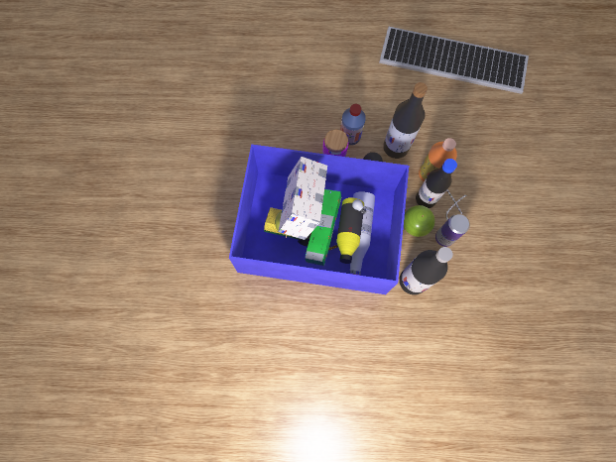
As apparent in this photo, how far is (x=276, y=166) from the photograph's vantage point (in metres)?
1.332

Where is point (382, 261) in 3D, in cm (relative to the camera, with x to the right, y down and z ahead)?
(20.0, 8.2, 132.6)

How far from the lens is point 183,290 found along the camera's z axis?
1.296m

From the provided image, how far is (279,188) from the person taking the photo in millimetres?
1381

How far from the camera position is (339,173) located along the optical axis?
1317mm

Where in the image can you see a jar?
[335, 143]

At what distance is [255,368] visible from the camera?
124.3 cm

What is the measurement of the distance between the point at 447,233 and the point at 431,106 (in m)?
0.434

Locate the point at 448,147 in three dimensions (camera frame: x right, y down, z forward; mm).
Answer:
(348, -207, 1223)

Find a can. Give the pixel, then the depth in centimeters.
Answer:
[452,230], 122.0 centimeters

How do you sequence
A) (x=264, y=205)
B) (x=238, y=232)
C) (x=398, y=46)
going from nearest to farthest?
(x=238, y=232) < (x=264, y=205) < (x=398, y=46)

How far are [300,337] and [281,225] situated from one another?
31.5 cm

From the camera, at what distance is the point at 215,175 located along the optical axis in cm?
139.2

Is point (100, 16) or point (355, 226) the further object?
point (100, 16)

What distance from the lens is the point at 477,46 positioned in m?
1.512

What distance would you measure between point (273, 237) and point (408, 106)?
19.22 inches

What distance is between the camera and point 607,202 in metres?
1.388

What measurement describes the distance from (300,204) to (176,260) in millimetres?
427

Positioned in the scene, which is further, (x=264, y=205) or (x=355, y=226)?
(x=264, y=205)

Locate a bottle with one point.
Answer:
(353, 123)

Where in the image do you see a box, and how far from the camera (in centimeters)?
(323, 229), 121.8 centimeters
